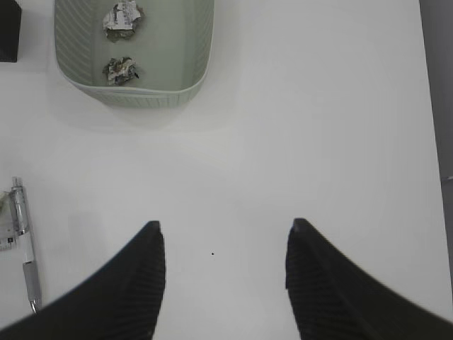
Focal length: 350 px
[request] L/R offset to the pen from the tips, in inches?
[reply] left: 8.8 in
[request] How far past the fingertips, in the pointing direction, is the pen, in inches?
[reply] 9.2 in
